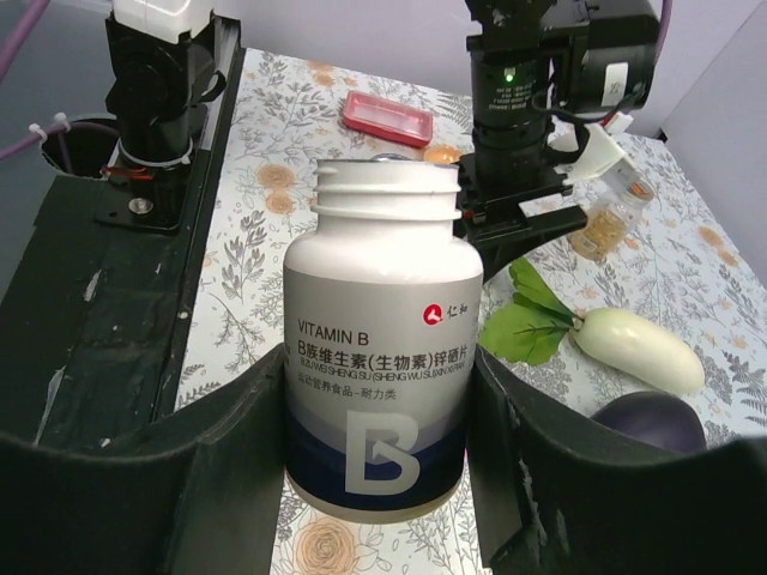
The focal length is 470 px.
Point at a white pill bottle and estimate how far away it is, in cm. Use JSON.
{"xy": [385, 288], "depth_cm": 9.8}
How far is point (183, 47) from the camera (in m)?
0.353
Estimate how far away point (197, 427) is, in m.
0.082
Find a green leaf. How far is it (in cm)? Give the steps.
Position in the image: (518, 334)
Edge pixels: (488, 320), (556, 350)
Apparent size = √((556 - 488)² + (350 - 320)²) = 74 px
True size ≈ 7.3 cm
Distance = focal length · true size / apparent size = 470 · 7.3 / 74 = 46.4 cm
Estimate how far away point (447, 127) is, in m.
0.650
